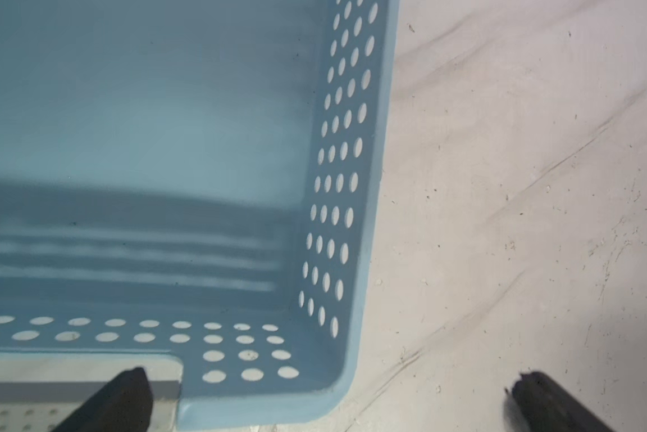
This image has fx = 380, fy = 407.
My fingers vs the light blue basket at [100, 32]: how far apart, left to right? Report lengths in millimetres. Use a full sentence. Seen from the wrist camera, the light blue basket at [100, 32] is offset from the fingertips by 126 mm left.
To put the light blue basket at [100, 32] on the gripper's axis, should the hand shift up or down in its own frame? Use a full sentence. To aim directly at the light blue basket at [100, 32], the end effector must shift, in its own frame, up.
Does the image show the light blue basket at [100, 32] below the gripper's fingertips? No.
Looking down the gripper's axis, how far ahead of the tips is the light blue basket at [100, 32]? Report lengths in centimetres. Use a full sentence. Projected onto the approach axis, the distance from the fingertips to the light blue basket at [100, 32] comes to 15.1 cm.
